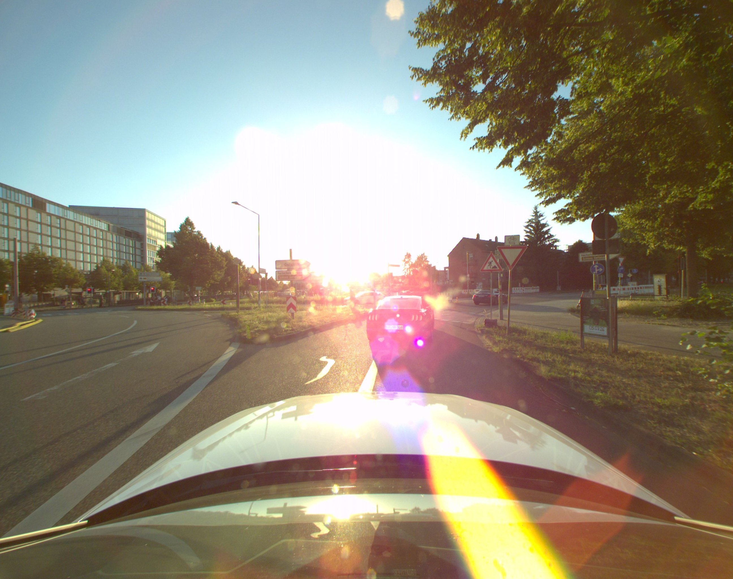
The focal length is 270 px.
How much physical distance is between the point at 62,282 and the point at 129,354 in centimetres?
6805

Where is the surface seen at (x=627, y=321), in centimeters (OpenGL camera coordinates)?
(1083, -138, -1160)

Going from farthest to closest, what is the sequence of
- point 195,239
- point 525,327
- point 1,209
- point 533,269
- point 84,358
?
point 1,209 > point 533,269 > point 195,239 > point 525,327 > point 84,358

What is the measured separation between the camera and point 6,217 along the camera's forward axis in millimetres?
65513

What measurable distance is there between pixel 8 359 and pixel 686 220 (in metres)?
23.2

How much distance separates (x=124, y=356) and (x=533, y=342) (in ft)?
35.5

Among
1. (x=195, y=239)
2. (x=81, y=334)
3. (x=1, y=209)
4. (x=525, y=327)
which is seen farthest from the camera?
(x=1, y=209)

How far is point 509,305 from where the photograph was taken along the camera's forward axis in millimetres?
24232

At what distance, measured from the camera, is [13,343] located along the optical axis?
9.21 meters

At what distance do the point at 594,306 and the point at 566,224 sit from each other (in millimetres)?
2078

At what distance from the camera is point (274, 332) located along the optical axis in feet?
31.9

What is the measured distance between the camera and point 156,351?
7658mm

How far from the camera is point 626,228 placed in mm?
13977

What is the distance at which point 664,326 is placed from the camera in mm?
9379

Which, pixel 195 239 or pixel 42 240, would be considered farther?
pixel 42 240

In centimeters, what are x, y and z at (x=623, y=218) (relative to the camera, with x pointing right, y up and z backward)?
(1031, 279, -1124)

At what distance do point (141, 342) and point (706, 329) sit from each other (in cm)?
1352

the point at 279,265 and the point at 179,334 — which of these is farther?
the point at 279,265

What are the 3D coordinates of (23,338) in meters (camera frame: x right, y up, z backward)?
(-13.15, -1.90, -10.36)

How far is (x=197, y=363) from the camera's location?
246 inches

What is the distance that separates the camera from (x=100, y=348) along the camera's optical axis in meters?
8.26

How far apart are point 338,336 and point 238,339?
3594 mm

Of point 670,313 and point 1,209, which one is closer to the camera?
point 670,313
